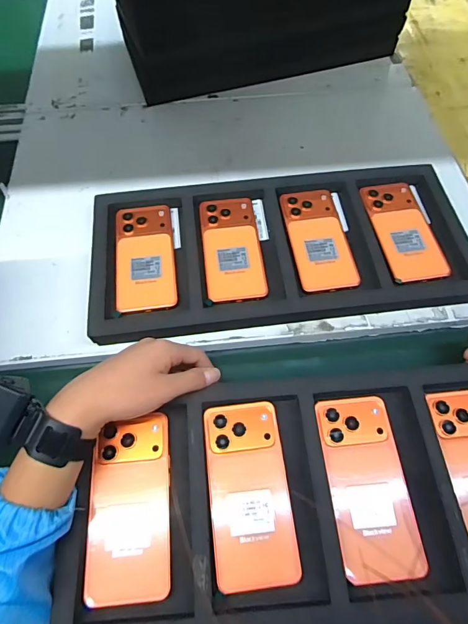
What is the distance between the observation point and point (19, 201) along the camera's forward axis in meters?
0.585

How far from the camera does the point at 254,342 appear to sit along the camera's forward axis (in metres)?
0.490

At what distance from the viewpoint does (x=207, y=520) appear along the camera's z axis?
0.371 m

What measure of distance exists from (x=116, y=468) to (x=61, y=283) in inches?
10.27

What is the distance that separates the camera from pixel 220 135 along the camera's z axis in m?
0.648

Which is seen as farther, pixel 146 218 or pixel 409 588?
pixel 146 218

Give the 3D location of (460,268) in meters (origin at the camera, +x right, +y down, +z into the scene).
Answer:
(0.290, -0.055, 0.509)

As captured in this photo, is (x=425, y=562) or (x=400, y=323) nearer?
(x=425, y=562)

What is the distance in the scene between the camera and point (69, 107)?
68.7cm

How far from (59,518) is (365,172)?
1.850ft

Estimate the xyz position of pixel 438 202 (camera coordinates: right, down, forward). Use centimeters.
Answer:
(28.3, -15.2, 55.0)

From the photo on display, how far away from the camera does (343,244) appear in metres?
0.525

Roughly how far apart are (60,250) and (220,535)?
0.414 m

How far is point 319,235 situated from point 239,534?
367 mm

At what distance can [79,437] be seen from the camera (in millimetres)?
346

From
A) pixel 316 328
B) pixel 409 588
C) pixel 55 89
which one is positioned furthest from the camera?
pixel 55 89

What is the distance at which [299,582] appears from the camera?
35.2 cm

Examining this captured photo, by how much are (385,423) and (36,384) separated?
1.301 ft

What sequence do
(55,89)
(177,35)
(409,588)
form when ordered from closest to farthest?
(409,588) < (177,35) < (55,89)

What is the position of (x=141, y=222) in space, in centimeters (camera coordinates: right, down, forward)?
(-12.6, -12.2, 54.4)

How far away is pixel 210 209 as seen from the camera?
1.808 feet

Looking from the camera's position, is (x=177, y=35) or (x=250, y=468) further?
(x=177, y=35)

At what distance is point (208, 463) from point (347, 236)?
339 millimetres
